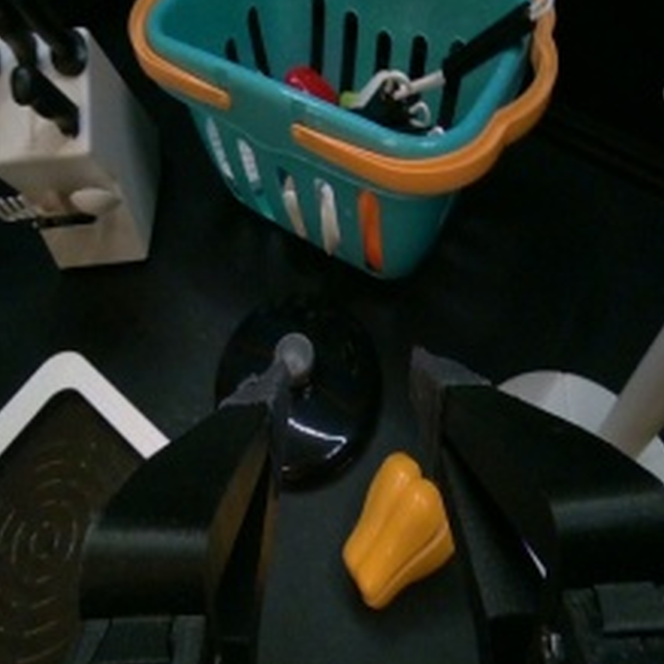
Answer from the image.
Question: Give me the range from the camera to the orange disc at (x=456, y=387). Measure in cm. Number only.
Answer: not in frame

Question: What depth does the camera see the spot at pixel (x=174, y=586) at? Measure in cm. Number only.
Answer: 7.0

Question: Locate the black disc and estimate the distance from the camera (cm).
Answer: (x=304, y=392), 31.9 centimetres

